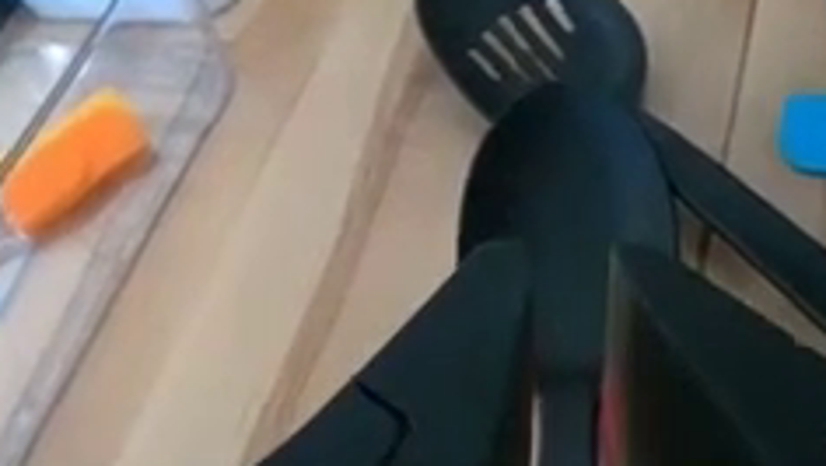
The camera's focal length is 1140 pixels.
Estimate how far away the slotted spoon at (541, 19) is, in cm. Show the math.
True size ≈ 7.9 cm
Opposite edges: (420, 31), (629, 11)
Size in pixels = √((629 - 420)² + (31 - 11)²) = 210 px
Depth = focal length × true size / size in pixels = 1140 × 7.9 / 210 = 42.9 cm
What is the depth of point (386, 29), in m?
0.48
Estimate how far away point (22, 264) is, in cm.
43.7
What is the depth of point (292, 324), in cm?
38.6
